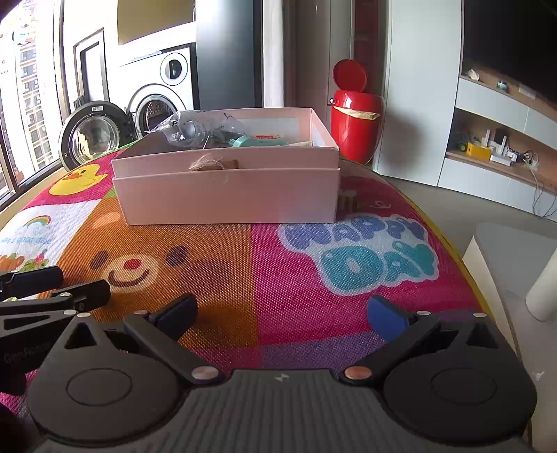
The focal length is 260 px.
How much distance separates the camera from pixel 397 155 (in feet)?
4.834

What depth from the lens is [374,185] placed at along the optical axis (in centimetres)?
28.9

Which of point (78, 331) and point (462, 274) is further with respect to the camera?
point (462, 274)

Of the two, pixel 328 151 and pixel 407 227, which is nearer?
pixel 328 151

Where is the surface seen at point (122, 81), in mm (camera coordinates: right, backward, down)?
(-995, -1171, -953)

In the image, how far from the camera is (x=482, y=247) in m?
0.393

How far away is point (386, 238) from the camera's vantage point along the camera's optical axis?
8.13 inches

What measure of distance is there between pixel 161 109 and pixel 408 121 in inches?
58.39

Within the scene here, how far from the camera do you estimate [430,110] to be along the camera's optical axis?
1.230m

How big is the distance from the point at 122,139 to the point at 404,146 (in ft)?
5.775

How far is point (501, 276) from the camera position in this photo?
32.8 cm

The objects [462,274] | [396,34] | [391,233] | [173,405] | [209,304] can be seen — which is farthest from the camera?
[396,34]

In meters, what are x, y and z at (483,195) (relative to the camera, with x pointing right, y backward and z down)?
(1.402, -1.391, -0.278)

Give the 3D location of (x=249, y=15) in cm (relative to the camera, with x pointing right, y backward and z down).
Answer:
(-14.8, -84.3, -98.6)

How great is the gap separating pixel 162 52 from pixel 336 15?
0.933 meters

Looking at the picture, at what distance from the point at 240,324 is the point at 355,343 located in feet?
0.220

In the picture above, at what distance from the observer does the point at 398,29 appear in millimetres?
1013

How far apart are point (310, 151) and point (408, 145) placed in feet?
5.004

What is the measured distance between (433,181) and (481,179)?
0.372 meters

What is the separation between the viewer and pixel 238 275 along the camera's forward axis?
0.578 feet

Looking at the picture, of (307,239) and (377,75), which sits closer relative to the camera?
(307,239)

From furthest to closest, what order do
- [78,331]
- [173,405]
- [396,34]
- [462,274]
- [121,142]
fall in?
[121,142] → [396,34] → [462,274] → [78,331] → [173,405]

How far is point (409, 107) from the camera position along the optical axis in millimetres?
1274
